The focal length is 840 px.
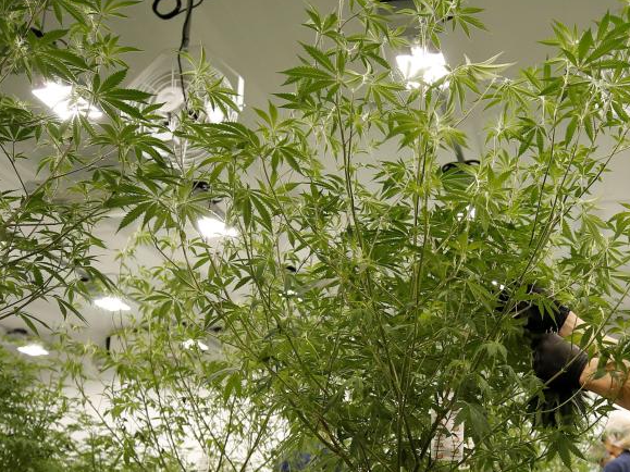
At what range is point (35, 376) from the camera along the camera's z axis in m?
4.10

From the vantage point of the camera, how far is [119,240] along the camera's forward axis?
28.4 ft

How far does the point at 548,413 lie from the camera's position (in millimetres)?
1317

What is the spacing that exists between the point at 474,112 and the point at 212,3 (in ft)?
5.54

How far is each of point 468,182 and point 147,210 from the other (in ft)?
1.83

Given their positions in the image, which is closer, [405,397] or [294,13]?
[405,397]

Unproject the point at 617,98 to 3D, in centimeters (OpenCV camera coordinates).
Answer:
(45, -20, 121)

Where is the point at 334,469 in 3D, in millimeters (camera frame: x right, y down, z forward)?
(39, 429, 1541)

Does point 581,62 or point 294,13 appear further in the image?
point 294,13

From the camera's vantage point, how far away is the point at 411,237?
1429mm

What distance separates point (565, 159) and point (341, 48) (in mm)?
379

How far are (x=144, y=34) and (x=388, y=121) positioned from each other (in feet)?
13.8

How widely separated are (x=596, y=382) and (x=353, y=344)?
408 millimetres

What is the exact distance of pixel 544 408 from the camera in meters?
1.30

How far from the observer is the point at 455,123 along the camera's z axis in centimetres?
145

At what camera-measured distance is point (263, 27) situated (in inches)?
196

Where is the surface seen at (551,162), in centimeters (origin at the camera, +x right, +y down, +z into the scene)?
(36, -11, 127)

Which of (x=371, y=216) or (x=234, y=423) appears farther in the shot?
(x=234, y=423)

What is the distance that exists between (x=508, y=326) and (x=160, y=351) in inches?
69.4

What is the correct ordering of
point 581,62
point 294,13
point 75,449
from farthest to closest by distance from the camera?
point 294,13, point 75,449, point 581,62

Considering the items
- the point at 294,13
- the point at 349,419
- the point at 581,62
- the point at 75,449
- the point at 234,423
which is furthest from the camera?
the point at 294,13

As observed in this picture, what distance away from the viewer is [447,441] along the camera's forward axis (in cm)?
147

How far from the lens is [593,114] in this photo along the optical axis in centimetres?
122
